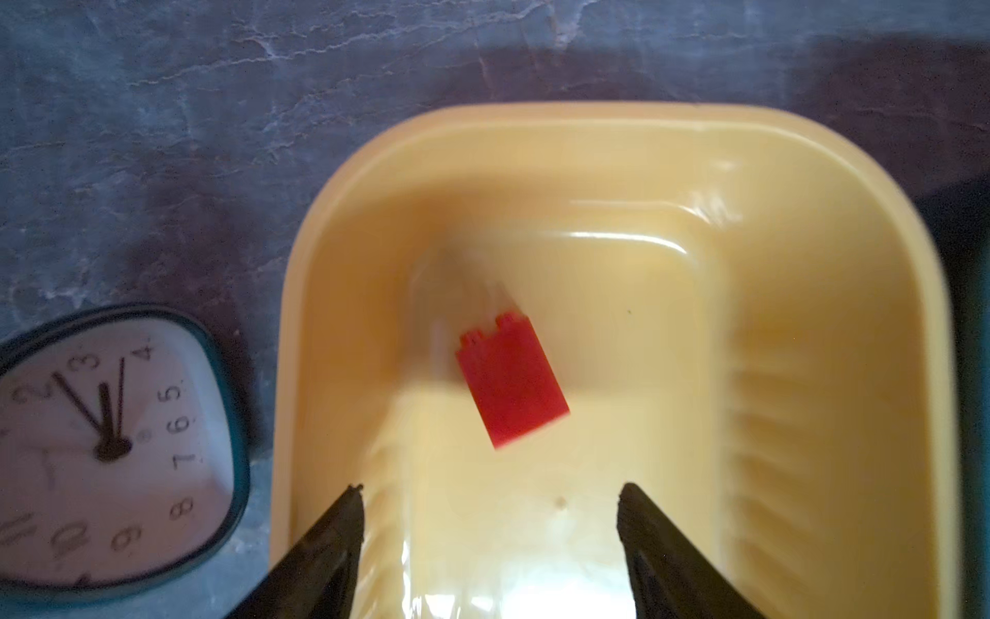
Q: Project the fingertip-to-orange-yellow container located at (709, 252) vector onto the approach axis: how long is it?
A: roughly 7.2 cm
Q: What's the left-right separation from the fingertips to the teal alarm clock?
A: 11.5 cm to the left
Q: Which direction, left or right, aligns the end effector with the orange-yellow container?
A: right
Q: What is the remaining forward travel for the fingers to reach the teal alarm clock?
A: roughly 1.9 cm
